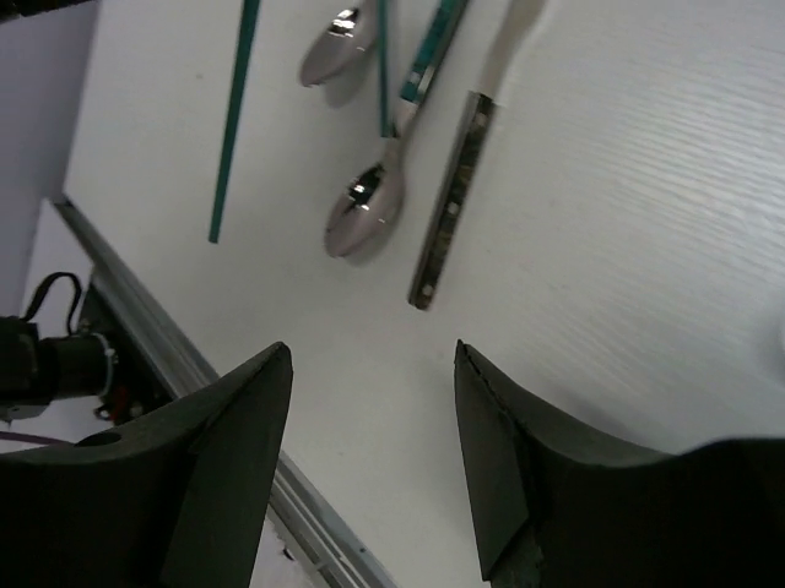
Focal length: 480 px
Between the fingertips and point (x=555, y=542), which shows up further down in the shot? point (x=555, y=542)
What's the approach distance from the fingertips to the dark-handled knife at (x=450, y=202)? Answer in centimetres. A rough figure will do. 12
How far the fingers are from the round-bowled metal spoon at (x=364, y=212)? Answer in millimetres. 143
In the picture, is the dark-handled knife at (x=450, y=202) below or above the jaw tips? above
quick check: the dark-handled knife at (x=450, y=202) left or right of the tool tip right
